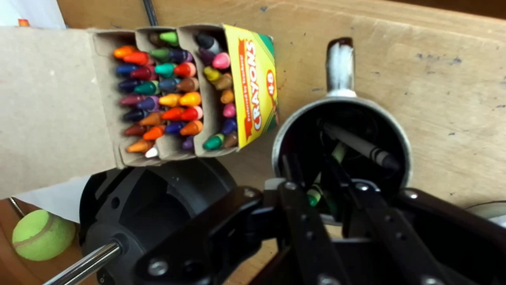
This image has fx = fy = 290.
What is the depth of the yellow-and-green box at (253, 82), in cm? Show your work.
Actual span ≈ 7.3 cm
Opposite edges: (247, 29), (260, 136)
Span in the image = √((260 − 247)² + (136 − 29)²) = 108 px
Distance from the camera = focal length × actual span / span in the image = 290 × 7.3 / 108 = 19.6 cm
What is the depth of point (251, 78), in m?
0.194
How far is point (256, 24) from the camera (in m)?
0.241
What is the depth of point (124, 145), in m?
0.165
